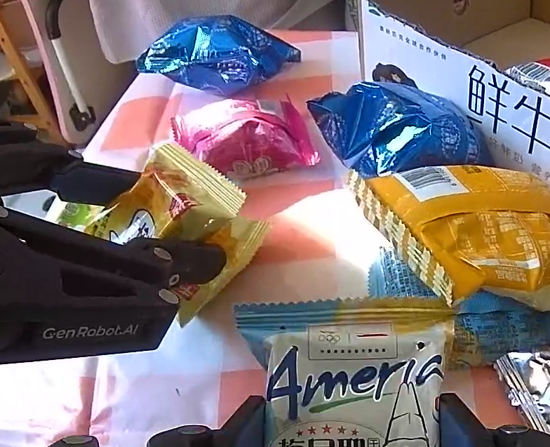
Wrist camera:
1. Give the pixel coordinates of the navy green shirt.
I can't tell, because I don't see any navy green shirt.
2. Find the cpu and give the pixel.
The camera can't see the cpu from here.
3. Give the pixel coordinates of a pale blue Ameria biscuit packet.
<353, 427>
